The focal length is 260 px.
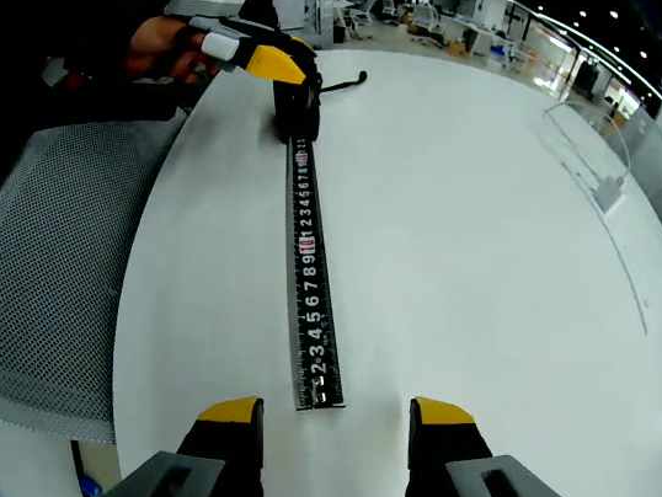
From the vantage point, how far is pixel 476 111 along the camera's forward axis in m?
0.315

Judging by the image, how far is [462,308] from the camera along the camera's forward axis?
16.2cm

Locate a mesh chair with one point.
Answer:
(39, 278)

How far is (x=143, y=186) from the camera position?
0.264m

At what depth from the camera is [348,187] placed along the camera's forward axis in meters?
0.220

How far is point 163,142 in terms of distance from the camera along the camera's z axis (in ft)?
0.975

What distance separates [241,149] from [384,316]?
0.731 ft

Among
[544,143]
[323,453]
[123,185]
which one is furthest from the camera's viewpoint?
[544,143]

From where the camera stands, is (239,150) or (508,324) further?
(239,150)

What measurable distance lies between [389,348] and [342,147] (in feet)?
0.643

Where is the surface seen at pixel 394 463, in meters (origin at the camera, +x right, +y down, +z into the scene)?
(0.037, 0.125, 0.112)

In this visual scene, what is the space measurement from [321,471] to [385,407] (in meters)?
0.056

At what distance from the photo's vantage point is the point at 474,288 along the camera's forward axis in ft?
0.556

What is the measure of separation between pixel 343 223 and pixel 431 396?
138 mm

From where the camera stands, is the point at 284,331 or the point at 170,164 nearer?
the point at 284,331

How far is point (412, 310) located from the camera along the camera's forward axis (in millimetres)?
163

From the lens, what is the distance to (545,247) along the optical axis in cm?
18.9

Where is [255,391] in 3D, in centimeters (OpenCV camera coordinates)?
(-4.7, 8.6, 13.6)
